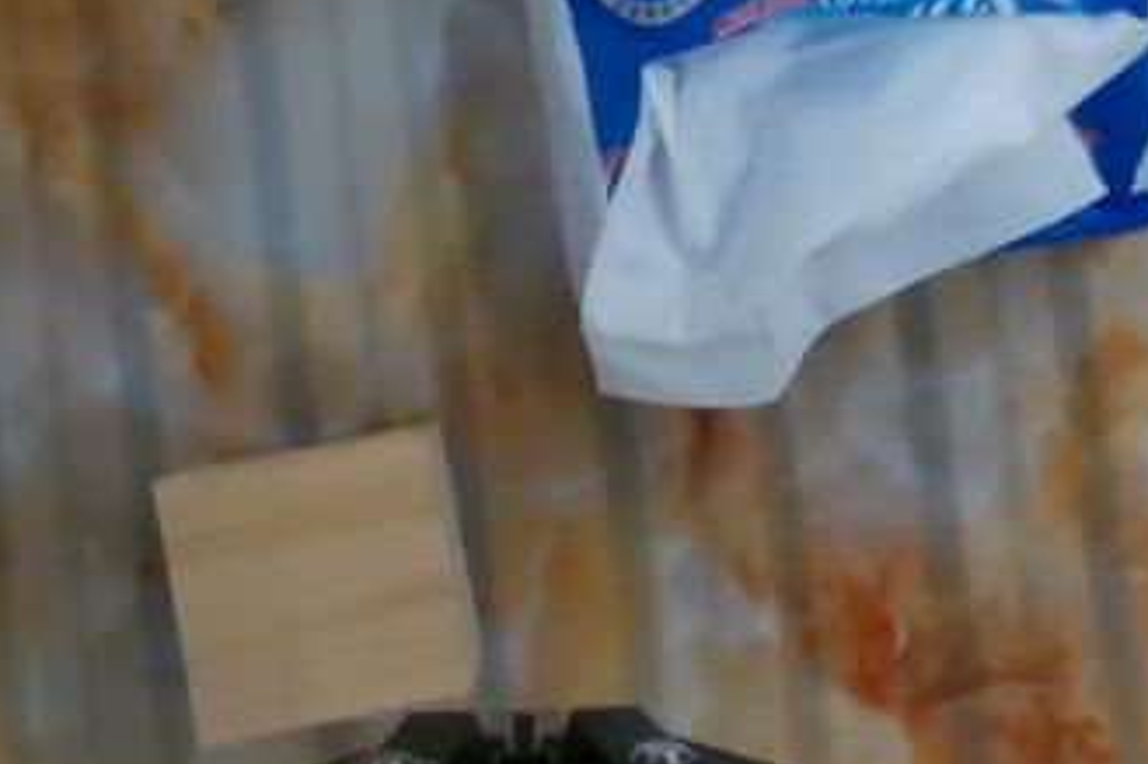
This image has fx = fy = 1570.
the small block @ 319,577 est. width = 6.3 centimeters
